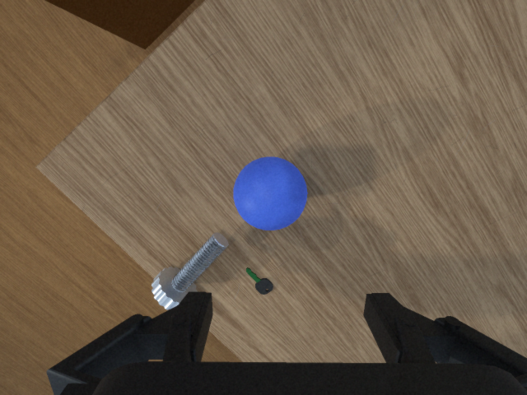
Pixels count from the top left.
pre-approach gripper alignment for the ball	left by 0.006 m; up by 0.014 m
Tool tip up/down in camera frame to the surface at (470,312)	down
fingertips to the bolt along approach axis	0.139 m
TCP lateral offset to the bolt	left by 0.098 m
the ball camera depth	0.207 m
jaw tips to the key forward along the gripper's axis	0.170 m
